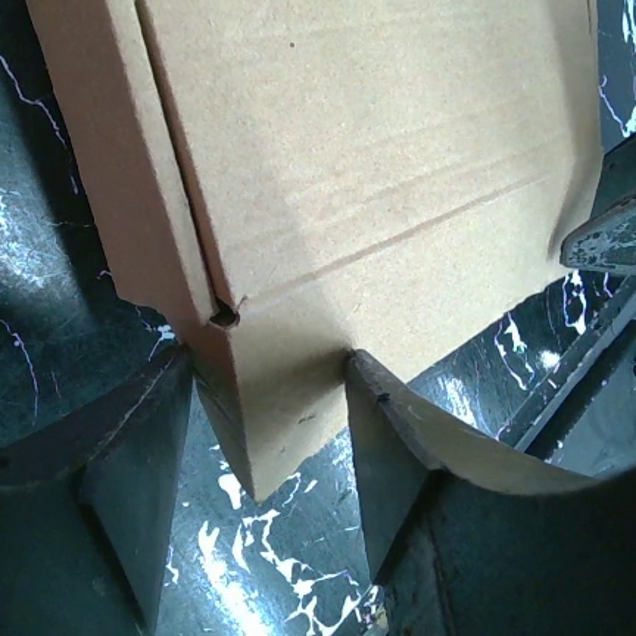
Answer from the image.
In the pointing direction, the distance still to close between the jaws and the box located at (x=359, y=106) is 4.0 cm.
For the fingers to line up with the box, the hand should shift 2.2 cm to the right.
